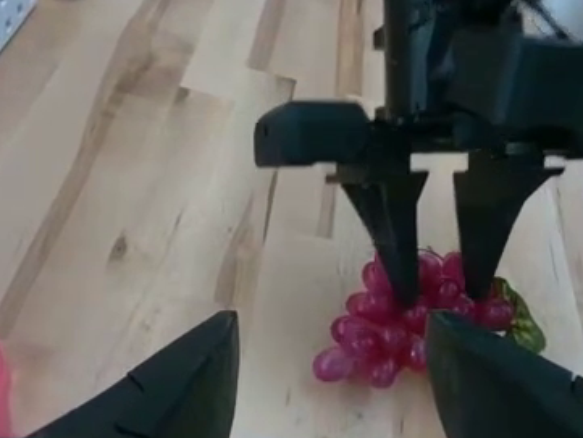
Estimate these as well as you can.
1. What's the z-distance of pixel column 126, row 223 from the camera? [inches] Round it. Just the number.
13
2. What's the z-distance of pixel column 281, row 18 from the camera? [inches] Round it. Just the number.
19
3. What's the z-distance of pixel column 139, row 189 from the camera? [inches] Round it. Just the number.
13
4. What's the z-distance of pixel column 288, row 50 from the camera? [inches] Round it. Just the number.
18
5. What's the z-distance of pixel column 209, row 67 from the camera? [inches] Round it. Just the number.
17
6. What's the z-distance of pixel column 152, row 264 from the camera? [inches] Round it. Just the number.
12
